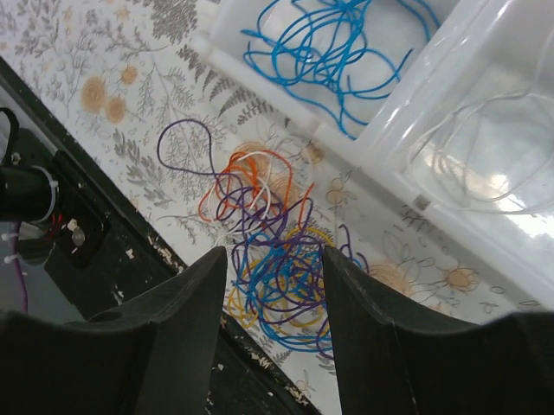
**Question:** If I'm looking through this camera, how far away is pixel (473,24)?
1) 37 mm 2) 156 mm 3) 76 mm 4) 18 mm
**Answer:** 2

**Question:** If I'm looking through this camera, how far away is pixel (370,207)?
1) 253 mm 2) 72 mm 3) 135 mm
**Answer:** 1

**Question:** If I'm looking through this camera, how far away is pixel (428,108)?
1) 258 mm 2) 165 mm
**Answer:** 2

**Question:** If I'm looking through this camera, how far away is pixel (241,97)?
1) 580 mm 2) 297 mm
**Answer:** 2

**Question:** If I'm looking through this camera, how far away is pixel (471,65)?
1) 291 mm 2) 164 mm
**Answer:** 2

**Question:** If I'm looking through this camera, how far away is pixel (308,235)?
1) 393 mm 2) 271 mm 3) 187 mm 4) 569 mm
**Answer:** 2

